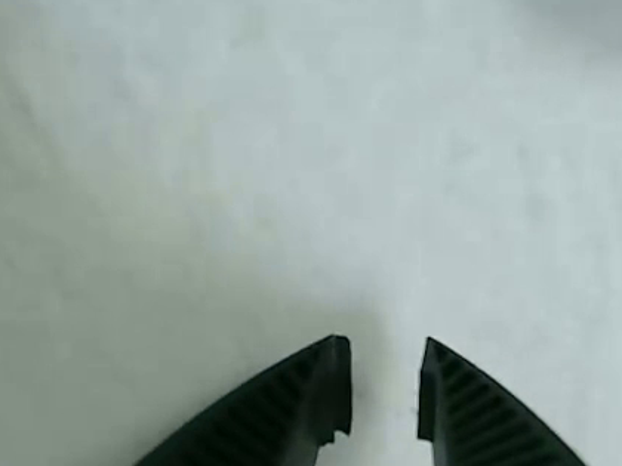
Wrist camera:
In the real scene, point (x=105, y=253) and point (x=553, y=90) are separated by 10.0 cm, point to point.
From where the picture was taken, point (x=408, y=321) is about 13.8 cm away.
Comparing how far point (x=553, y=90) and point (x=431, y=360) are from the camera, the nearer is point (x=431, y=360).
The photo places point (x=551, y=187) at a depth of 14.3 cm.
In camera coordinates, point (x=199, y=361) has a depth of 13.4 cm.
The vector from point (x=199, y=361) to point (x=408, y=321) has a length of 4.3 cm.
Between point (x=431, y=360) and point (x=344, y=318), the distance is 2.3 cm.
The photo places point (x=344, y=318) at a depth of 13.7 cm.
